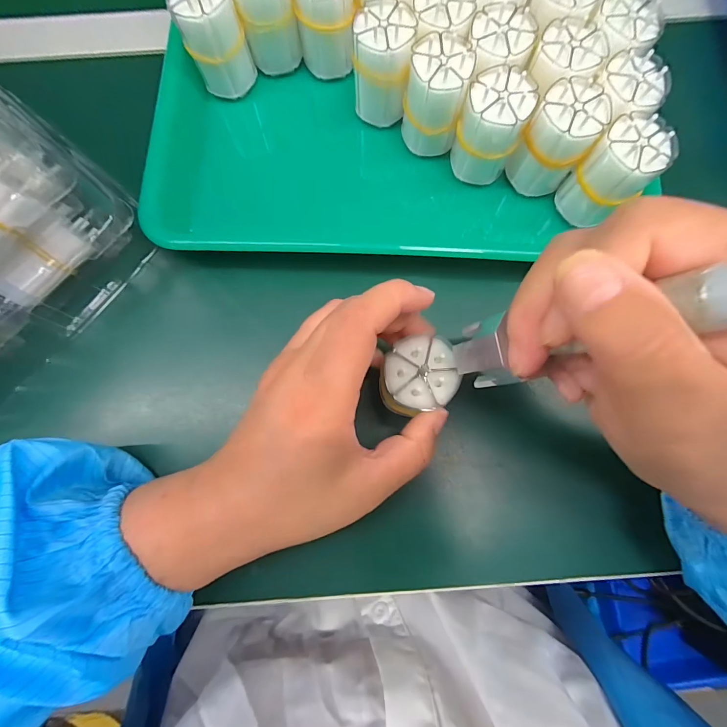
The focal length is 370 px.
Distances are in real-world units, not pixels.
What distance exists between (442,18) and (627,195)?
15.3 cm

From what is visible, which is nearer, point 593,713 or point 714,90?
point 593,713

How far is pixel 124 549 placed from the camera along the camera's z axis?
0.162 metres

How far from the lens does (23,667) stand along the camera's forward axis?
0.151 metres

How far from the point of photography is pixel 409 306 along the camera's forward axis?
16.0cm

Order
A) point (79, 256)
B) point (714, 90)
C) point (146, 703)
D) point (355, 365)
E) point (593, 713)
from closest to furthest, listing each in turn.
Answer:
point (355, 365)
point (593, 713)
point (79, 256)
point (146, 703)
point (714, 90)

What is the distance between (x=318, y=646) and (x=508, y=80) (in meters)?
0.374

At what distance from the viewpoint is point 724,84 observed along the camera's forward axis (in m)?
0.289

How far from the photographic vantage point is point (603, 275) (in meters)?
0.099

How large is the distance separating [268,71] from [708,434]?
0.342 metres

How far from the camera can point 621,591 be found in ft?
1.495

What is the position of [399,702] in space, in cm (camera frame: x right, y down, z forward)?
(1.8, 17.1, 18.7)

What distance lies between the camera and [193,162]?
267mm

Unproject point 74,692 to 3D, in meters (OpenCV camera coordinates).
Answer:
(-0.124, 0.141, 0.158)

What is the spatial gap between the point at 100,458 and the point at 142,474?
0.029 meters

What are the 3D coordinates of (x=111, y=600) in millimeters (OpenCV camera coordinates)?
(-105, 98, 154)

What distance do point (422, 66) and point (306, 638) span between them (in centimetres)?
38.4

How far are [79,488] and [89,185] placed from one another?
192 mm

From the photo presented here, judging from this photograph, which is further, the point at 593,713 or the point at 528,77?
the point at 528,77

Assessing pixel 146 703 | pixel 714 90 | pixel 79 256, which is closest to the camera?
pixel 79 256

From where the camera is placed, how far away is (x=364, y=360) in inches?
5.95

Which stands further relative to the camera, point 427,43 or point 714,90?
point 714,90

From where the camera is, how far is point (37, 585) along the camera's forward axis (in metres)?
0.149
